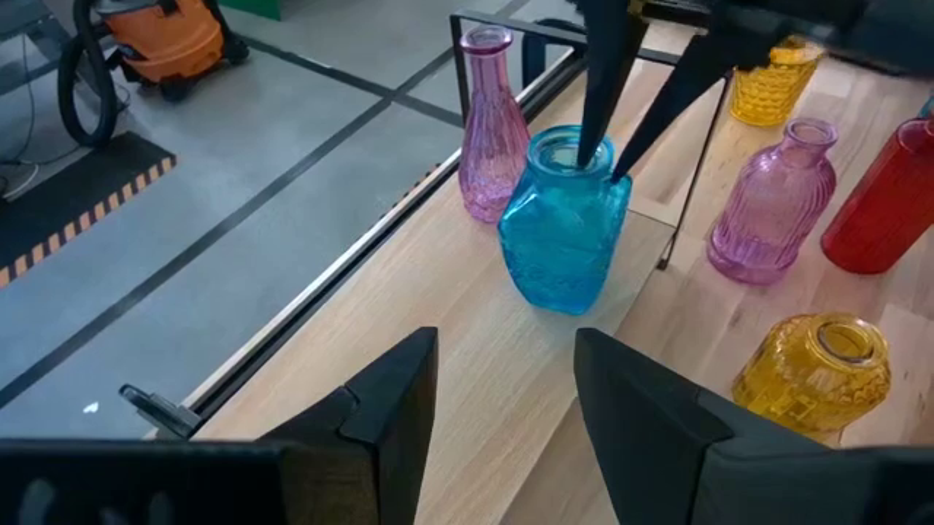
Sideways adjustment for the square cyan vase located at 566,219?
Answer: Right: 0.041 metres
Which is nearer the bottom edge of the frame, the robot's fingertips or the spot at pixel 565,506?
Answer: The spot at pixel 565,506
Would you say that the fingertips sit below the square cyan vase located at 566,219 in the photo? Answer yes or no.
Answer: Yes
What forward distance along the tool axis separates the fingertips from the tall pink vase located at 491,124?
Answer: 0.257 metres
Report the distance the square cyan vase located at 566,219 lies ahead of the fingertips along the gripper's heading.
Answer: 0.152 metres
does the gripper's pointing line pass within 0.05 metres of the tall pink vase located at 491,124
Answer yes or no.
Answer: Yes
